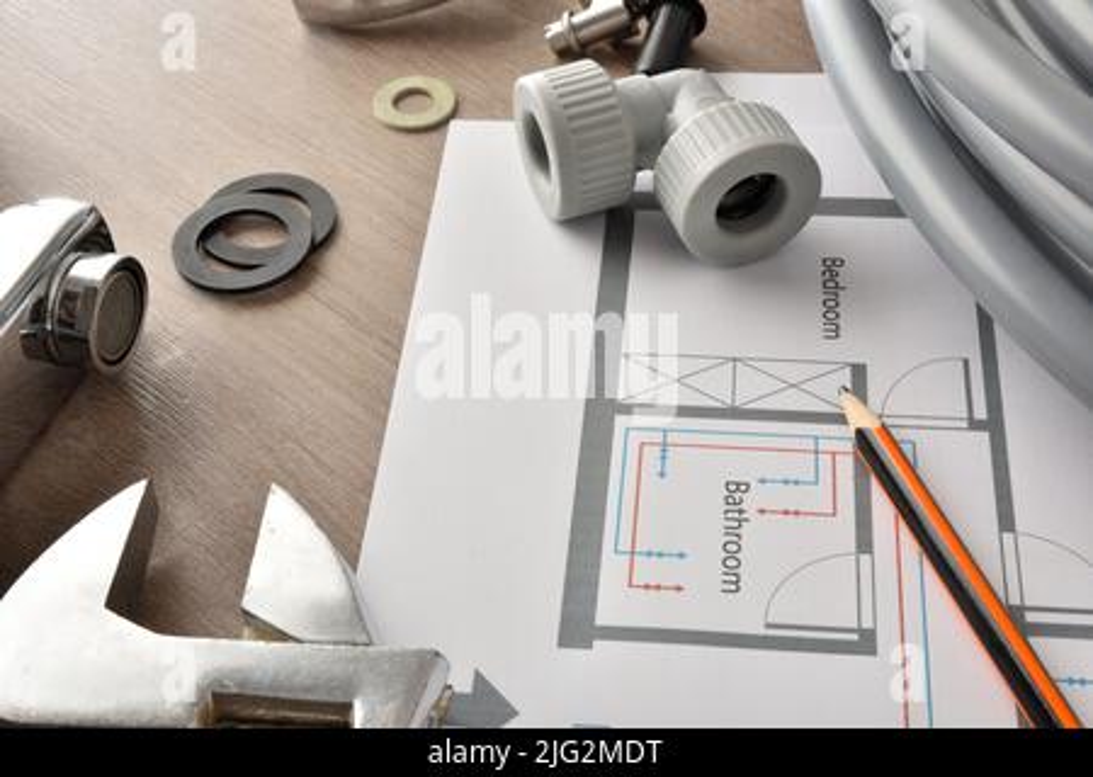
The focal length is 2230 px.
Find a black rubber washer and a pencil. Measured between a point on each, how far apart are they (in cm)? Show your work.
Black rubber washer: at (244, 278), depth ~ 52.1 cm
Pencil: at (960, 571), depth ~ 45.1 cm
Offset in the image plane ~ 16.7 cm
Depth offset = 52.1 - 45.1 = 7.0 cm
Total distance = sqrt(offset in the image plane**2 + depth offset**2) = sqrt(16.7**2 + 7.0**2) = 18.1 cm
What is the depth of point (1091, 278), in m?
0.464
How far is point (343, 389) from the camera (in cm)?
49.7
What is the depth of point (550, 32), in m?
0.563
